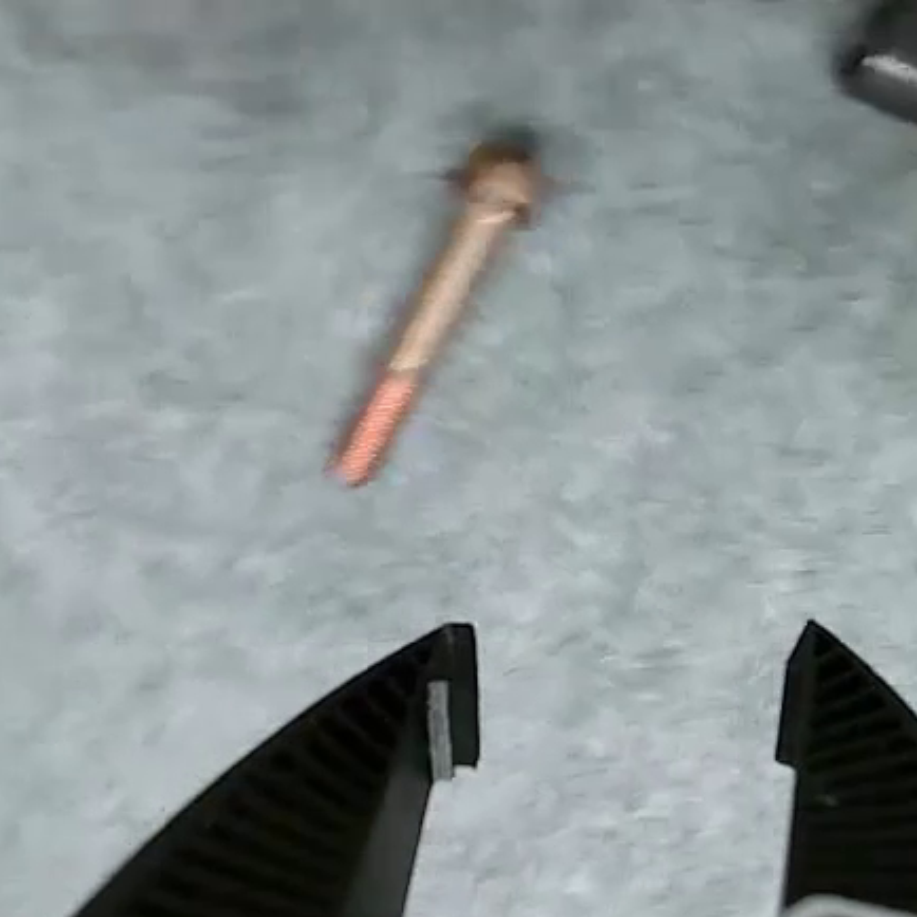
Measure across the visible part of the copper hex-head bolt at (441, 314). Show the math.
Actual span ≈ 8.0 cm
Opposite edges: (373, 473), (514, 145)
Span in the image = sqrt((514 - 373)^2 + (473 - 145)^2) = 357 px
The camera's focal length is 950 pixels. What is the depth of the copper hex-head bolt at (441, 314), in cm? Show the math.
Depth = focal length * actual span / span in the image = 950 * 8.0 / 357 = 21.3 cm
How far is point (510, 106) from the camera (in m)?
0.19
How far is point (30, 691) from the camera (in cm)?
25.5
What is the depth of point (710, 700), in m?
0.25
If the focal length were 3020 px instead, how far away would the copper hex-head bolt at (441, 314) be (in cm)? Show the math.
Depth = focal length * actual span / span in the image = 3020 * 8.0 / 357 = 67.7 cm
